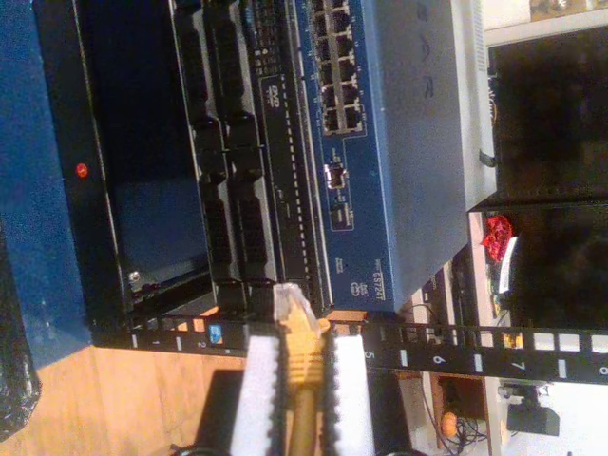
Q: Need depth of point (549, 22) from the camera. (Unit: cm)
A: 262.8 centimeters
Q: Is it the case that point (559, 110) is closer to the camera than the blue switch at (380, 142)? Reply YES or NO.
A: NO
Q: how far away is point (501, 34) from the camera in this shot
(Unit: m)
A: 2.711 meters
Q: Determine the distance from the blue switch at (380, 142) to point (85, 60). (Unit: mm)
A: 247 millimeters
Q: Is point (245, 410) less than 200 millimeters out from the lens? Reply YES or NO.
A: YES
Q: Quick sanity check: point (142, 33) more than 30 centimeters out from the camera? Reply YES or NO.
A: YES
